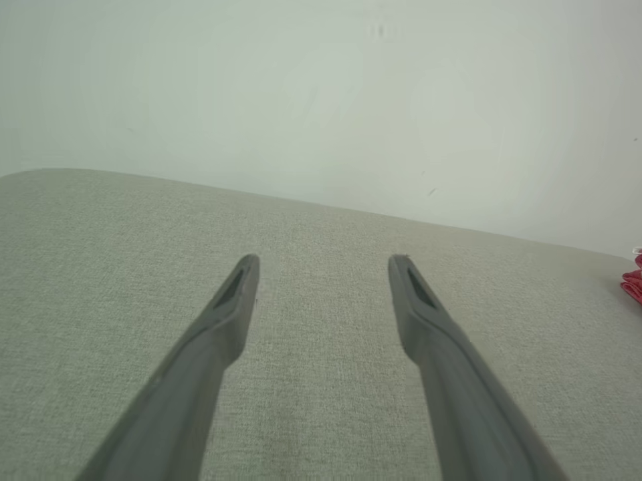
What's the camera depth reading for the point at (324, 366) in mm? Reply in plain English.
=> 219 mm.
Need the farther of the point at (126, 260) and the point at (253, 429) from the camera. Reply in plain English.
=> Farther: the point at (126, 260)
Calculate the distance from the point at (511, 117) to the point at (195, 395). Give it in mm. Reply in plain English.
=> About 670 mm apart.
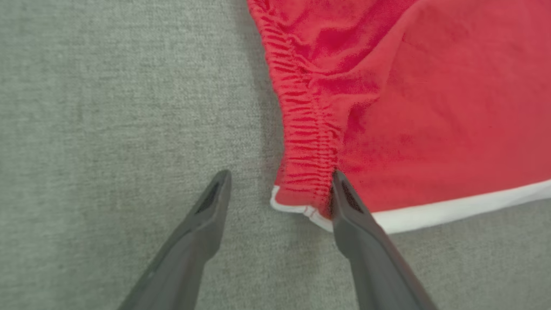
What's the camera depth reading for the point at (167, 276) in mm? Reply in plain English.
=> 63 mm.
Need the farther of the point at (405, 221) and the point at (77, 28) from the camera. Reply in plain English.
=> Farther: the point at (405, 221)
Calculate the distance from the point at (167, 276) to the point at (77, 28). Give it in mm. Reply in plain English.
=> About 96 mm apart.
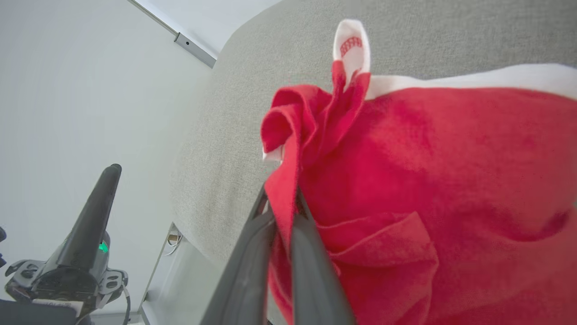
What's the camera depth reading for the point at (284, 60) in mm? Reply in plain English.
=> 309 mm.
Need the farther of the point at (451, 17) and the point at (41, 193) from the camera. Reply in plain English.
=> Farther: the point at (41, 193)
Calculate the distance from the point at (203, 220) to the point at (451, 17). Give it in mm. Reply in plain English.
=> About 363 mm apart.
